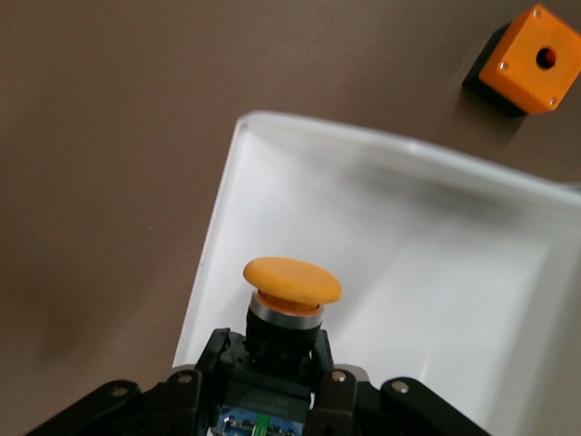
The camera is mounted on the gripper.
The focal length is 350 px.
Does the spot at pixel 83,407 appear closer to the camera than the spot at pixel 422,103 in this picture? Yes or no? Yes.
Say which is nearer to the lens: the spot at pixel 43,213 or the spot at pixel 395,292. the spot at pixel 395,292
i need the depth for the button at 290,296 Its depth is about 13.0 cm.
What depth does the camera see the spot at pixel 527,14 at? Approximately 34.9 cm.
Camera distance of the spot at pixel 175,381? Looks like 11.4 cm.
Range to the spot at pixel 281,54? 38.9 cm, roughly.
